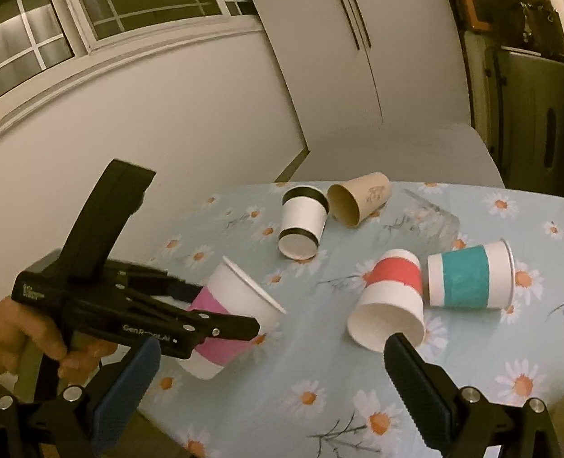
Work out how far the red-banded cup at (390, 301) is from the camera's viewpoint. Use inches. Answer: 8.2 inches.
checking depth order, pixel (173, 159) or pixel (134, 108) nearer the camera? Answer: Pixel (134, 108).
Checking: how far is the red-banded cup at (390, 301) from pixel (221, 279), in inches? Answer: 5.4 inches.
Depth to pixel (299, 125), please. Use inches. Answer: 66.6 inches.
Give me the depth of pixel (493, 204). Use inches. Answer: 13.7 inches.
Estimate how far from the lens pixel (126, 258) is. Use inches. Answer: 30.5 inches.
